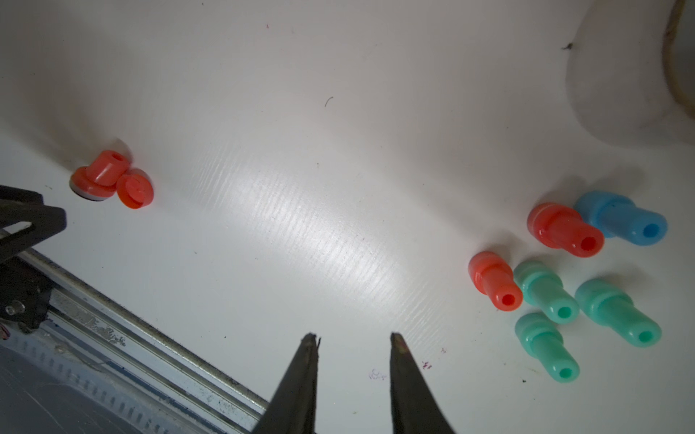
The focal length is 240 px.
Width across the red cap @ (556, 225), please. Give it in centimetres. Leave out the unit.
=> 2.6
